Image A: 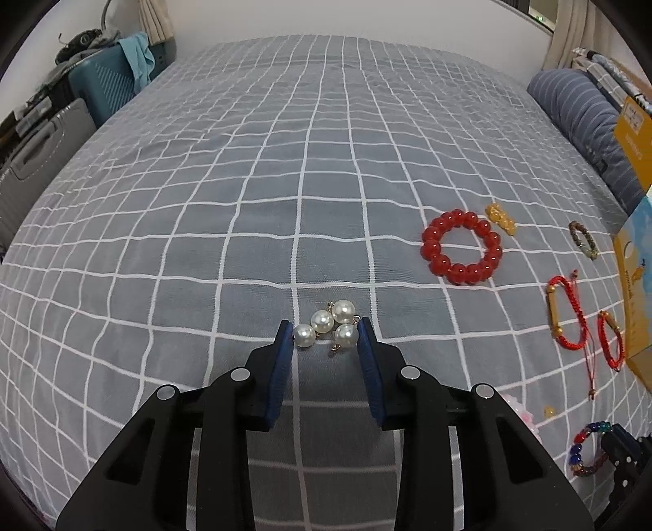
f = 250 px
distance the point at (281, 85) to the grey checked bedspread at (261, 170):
13.2 inches.
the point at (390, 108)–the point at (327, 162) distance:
8.8 inches.
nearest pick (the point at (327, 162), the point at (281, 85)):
The point at (327, 162).
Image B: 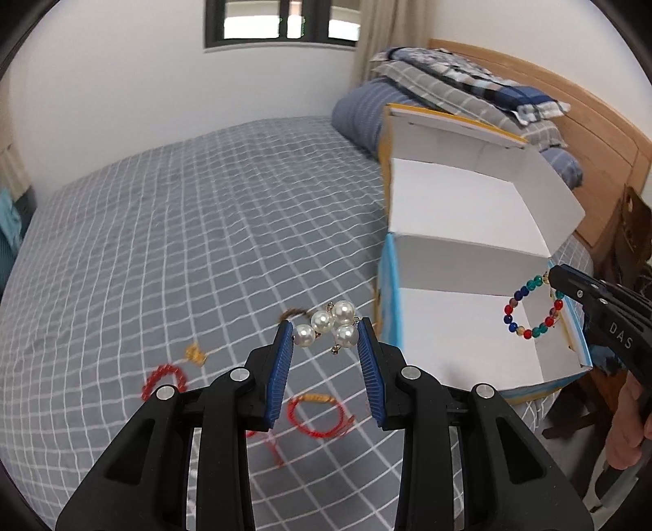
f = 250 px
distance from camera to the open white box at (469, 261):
14.3 inches.
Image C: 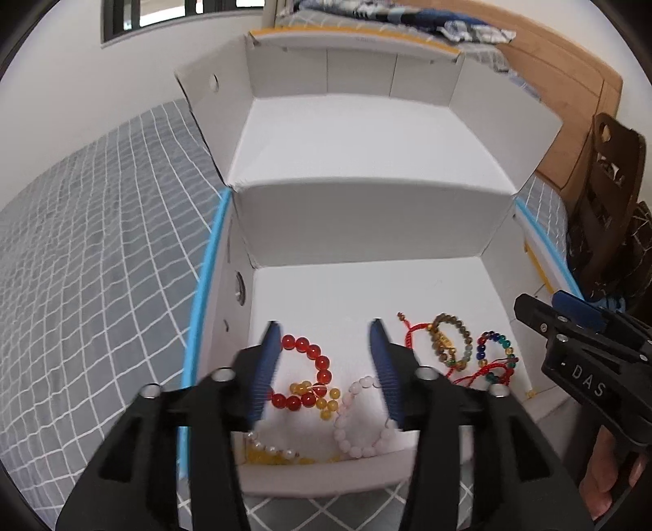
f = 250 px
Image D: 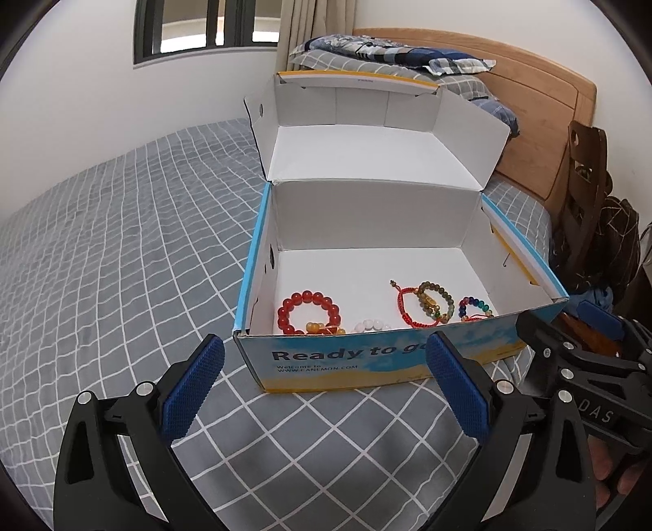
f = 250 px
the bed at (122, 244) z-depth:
15.4 inches.
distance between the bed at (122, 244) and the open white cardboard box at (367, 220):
18.9 inches.
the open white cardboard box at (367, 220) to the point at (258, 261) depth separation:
5.7 inches.
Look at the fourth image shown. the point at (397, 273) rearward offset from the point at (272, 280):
2.4 inches.
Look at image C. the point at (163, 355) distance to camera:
8.3 inches.
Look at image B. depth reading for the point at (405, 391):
2.7 inches.
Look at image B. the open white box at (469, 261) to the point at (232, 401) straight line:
16.0 inches.
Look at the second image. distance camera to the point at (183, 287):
15.9 inches.
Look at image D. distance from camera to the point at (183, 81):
28.3 inches.
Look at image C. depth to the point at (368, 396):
8.3 inches.
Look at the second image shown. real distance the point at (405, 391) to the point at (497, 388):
14.3 inches.
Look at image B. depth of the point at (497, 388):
11.5 inches.
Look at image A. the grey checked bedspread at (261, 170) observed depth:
8.6 inches.
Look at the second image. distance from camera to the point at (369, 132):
30.7 inches.
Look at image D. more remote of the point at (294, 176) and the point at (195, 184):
The point at (195, 184).
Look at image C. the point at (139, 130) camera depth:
22.5 inches.
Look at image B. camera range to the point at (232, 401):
2.4 inches.
